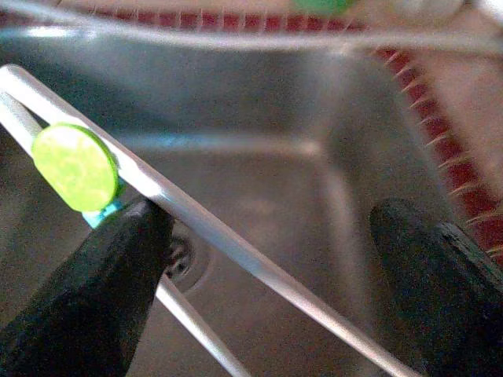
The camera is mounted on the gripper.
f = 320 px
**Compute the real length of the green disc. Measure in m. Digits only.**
0.027

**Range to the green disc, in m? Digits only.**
0.081

